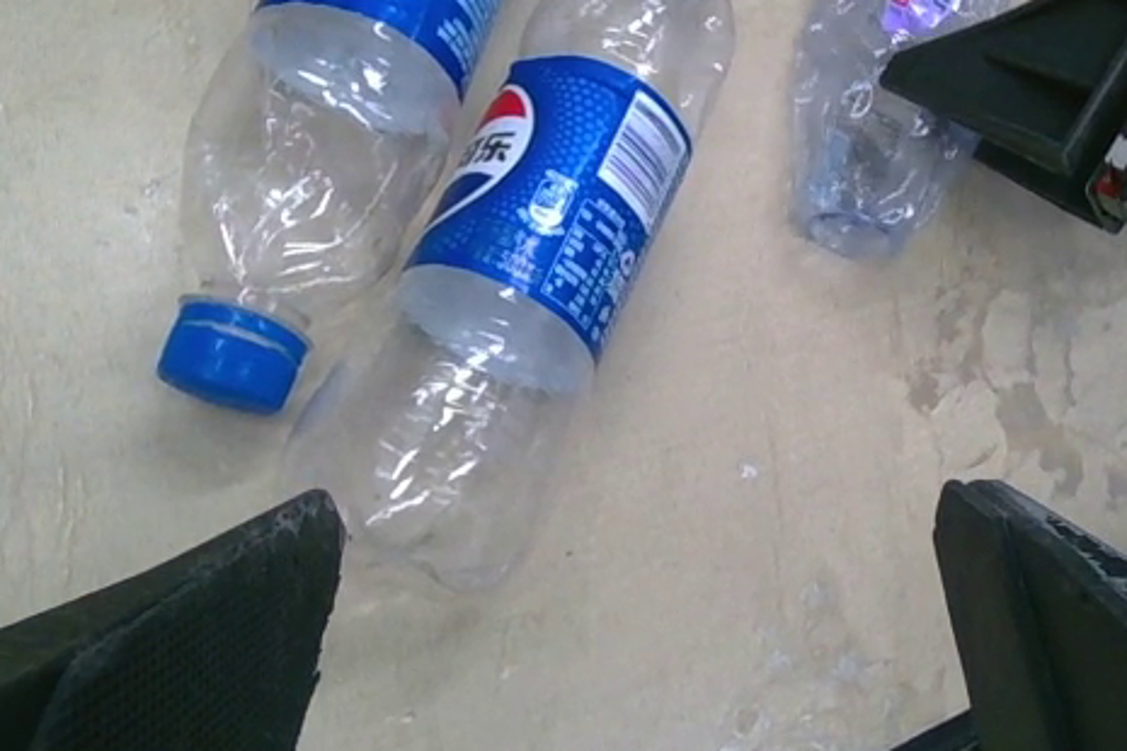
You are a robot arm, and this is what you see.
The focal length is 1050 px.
> Does the right side of the frame lie nearer to the blue cap near (x=236, y=352) than the left side does?
No.
> Someone sees this photo reflected in a mirror. Which half, left or right, should they look at to find the blue cap near (x=236, y=352)?
Right.
